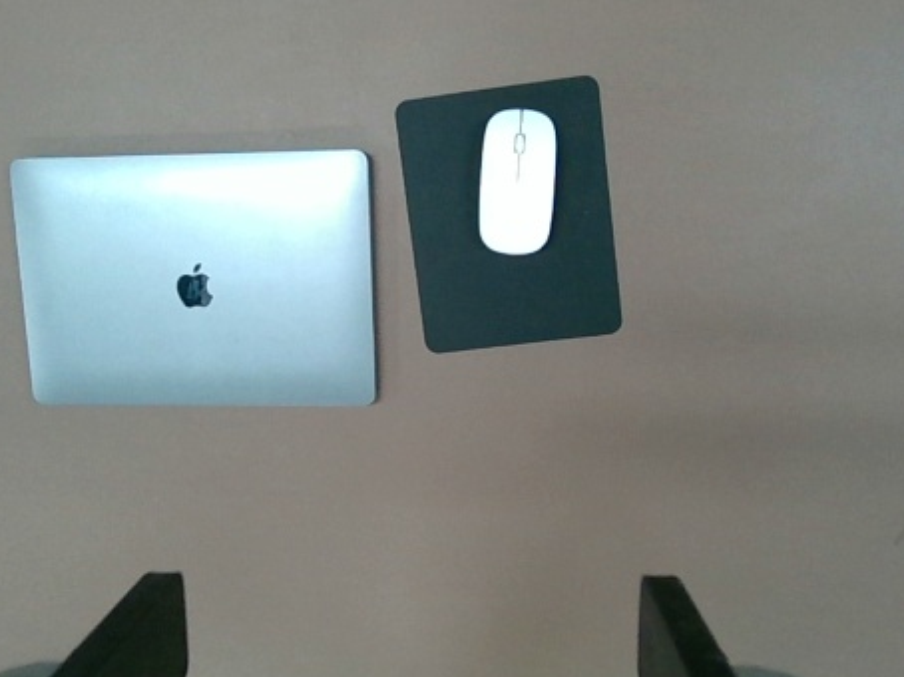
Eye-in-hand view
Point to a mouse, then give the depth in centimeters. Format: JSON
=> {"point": [516, 180], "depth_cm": 60.4}
